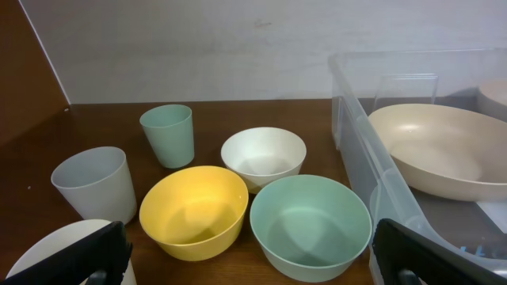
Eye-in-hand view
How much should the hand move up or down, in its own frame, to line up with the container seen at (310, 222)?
14.7 cm down
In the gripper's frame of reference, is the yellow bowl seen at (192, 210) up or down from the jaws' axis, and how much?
13.7 cm down
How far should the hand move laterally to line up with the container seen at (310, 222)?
6.7 cm right
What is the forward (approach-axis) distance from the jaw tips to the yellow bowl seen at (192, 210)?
Approximately 17.2 cm
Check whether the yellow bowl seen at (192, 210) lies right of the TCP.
No
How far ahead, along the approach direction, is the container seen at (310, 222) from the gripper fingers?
Approximately 16.2 cm
